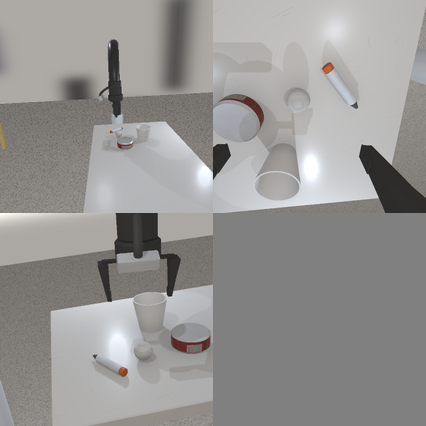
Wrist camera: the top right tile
From the viewpoint of this photo, the marker @ (340, 84) is 22.3 cm away.
In this image, the depth of the cup @ (278, 181) is roughly 26.9 cm.
Checking the ball @ (298, 100) against point (329, 209), the one with less depth is the ball @ (298, 100).
Seen from the camera, the can @ (236, 118) lies at a depth of 20.9 cm.
